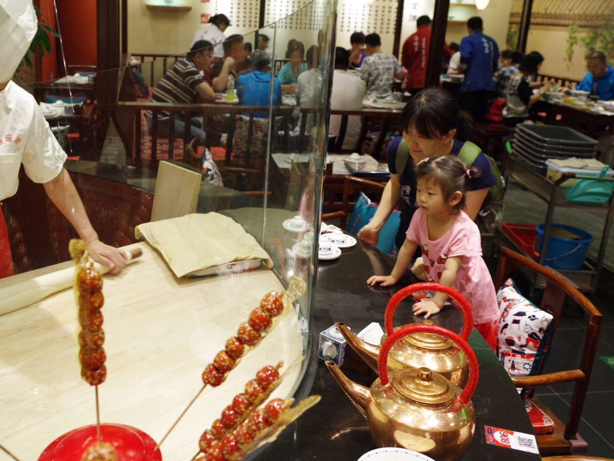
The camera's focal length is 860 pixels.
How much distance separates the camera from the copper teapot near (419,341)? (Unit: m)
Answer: About 2.04 m.
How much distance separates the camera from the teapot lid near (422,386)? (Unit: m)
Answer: About 1.84 m.
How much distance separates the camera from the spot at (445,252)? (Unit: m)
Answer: About 2.67 m.
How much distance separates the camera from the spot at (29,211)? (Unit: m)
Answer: About 1.70 m.
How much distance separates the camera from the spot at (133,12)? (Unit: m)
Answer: About 2.12 m.
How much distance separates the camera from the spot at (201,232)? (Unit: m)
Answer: About 2.00 m.
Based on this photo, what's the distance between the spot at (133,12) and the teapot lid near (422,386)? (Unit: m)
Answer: I get 1.12 m.
